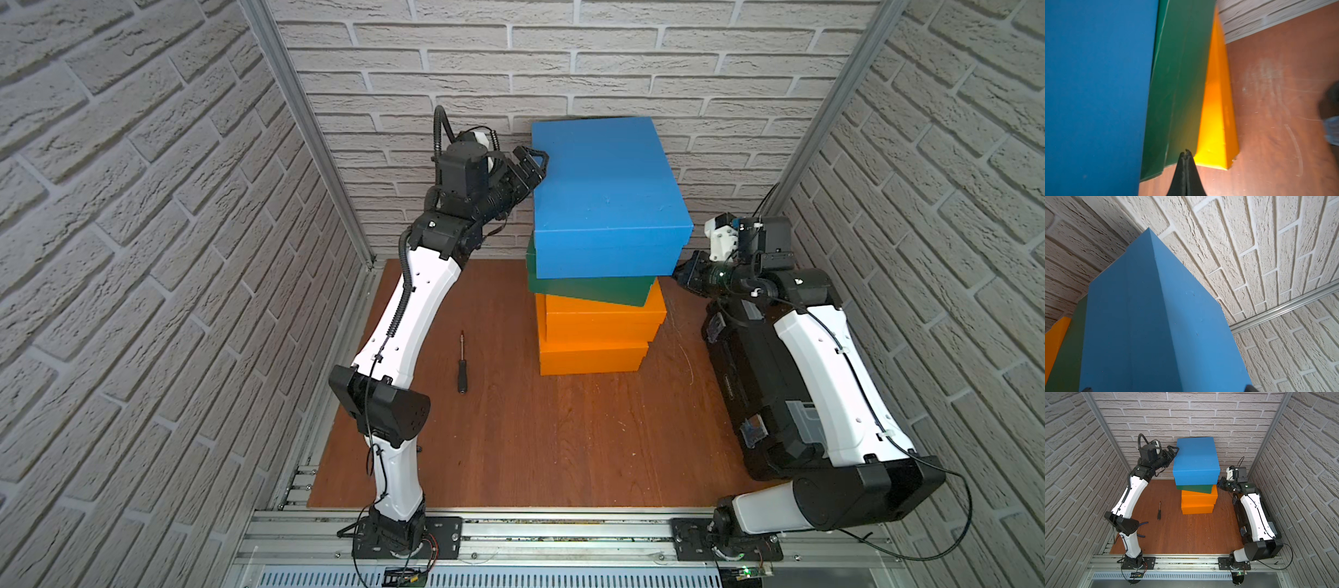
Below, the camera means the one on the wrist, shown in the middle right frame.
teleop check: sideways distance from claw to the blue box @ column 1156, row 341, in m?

0.011 to the left

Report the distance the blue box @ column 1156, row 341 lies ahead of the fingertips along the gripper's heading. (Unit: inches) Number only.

1.1

